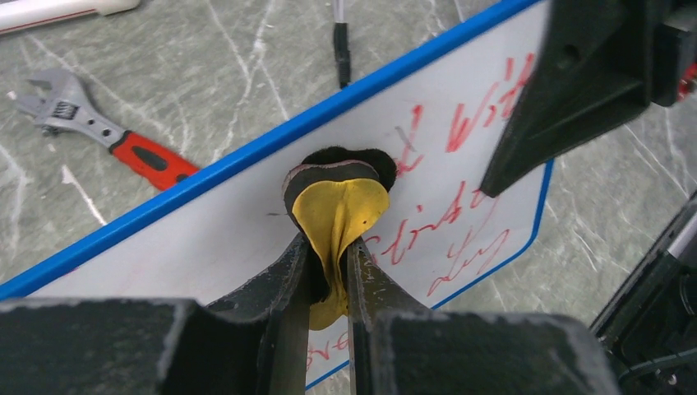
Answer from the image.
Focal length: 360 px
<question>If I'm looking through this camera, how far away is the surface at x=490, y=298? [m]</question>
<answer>Relative to the camera, the surface at x=490, y=298 sits at a depth of 0.314 m.</answer>
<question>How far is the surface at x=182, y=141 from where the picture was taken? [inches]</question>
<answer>The z-distance from the camera to the surface at x=182, y=141 is 13.8 in.</answer>
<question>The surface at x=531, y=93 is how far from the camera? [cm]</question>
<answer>The distance between the lens and the surface at x=531, y=93 is 14.7 cm.</answer>
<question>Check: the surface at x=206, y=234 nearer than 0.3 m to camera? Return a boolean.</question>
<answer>True</answer>
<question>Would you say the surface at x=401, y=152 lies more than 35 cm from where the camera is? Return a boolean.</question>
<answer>False</answer>
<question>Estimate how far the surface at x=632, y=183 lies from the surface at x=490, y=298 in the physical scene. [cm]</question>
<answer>From the surface at x=490, y=298 to the surface at x=632, y=183 it is 20.4 cm.</answer>
